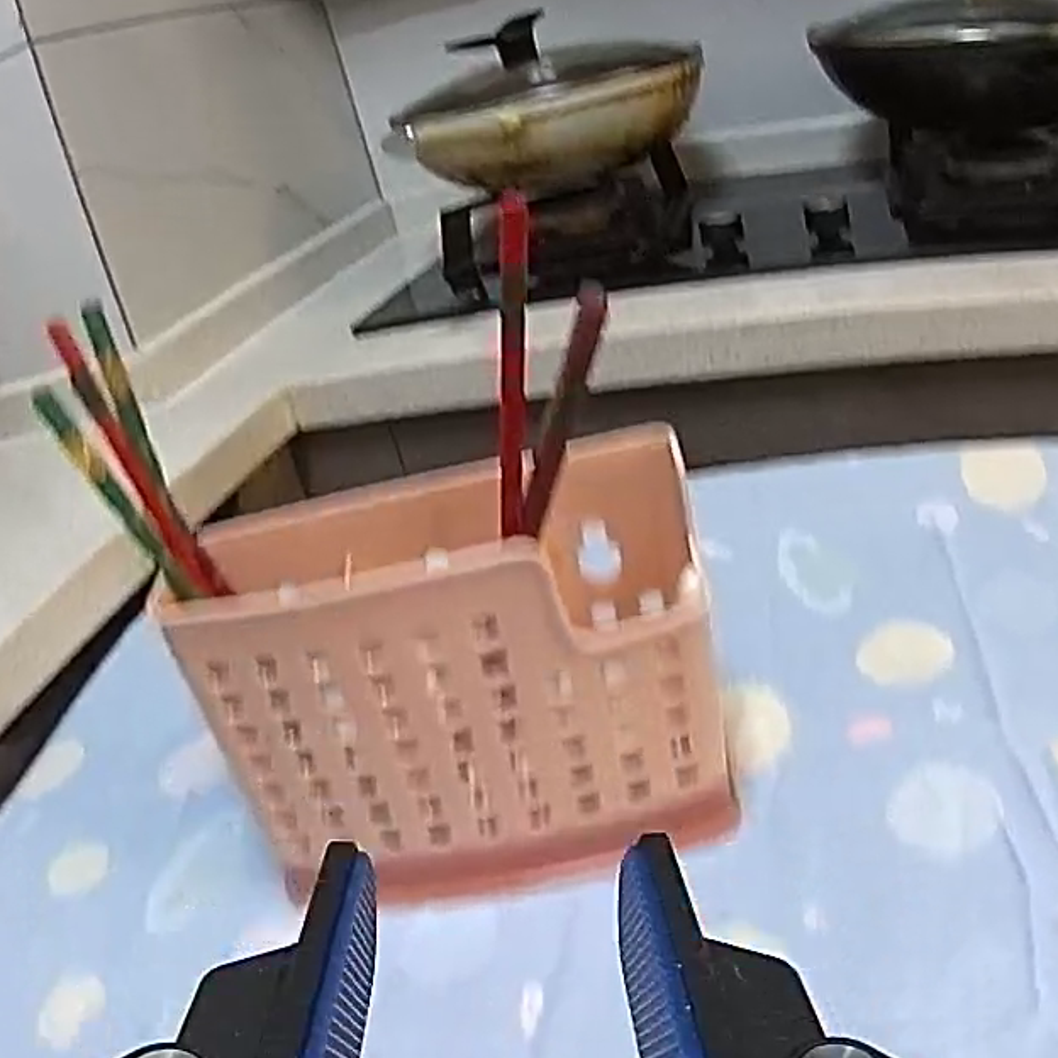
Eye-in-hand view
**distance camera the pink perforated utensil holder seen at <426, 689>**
348 mm

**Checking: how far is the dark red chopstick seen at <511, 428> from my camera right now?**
314 mm

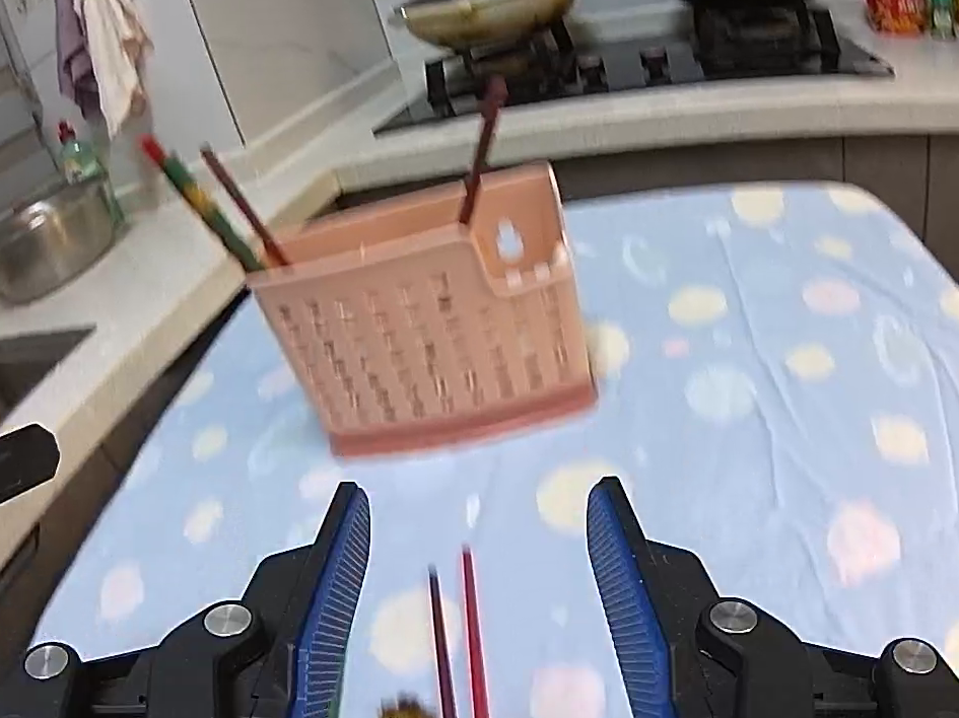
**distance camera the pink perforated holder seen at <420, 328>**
361 mm

